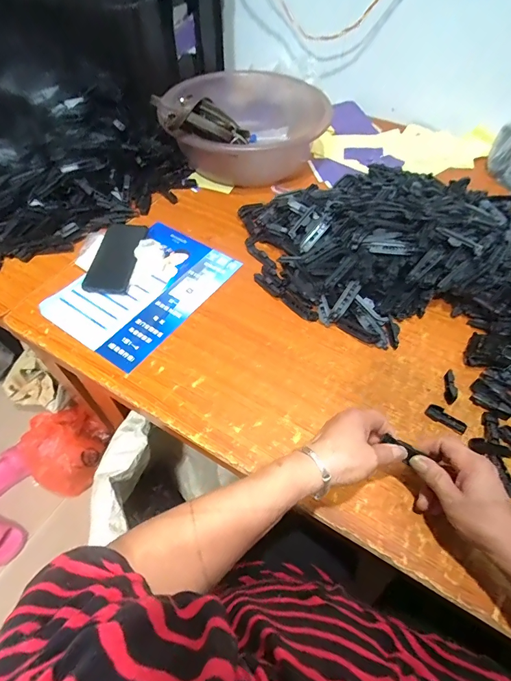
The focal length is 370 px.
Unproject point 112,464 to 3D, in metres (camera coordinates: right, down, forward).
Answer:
(-0.233, 0.202, 0.606)

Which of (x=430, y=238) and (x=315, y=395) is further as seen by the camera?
(x=430, y=238)

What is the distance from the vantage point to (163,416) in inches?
19.42

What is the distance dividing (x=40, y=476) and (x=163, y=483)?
33.0 cm

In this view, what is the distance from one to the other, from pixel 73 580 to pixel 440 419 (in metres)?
0.451

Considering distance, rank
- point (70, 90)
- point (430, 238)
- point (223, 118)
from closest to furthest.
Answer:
point (430, 238)
point (223, 118)
point (70, 90)

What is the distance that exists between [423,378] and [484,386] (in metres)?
0.081

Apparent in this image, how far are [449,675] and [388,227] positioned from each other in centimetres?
54.3

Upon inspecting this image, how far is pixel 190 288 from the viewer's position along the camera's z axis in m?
0.639

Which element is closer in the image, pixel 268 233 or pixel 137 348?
pixel 137 348

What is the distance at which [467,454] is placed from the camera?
15.23 inches

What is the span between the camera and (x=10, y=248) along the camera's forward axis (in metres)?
0.674

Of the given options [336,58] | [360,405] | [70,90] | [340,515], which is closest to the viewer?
[340,515]

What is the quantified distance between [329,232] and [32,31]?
733 mm

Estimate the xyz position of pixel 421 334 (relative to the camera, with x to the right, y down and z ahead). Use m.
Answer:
(0.261, -0.009, 0.585)

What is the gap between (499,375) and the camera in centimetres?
52.9

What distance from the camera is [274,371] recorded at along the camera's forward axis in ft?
1.768

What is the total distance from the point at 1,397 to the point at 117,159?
2.729ft

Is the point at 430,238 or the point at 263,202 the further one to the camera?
the point at 263,202

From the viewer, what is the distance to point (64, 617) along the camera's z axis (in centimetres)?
17.8

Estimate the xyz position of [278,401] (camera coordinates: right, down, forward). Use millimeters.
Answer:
(31, 84, 507)

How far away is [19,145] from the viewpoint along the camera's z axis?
0.702 meters

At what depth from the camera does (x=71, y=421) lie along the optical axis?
1.011m
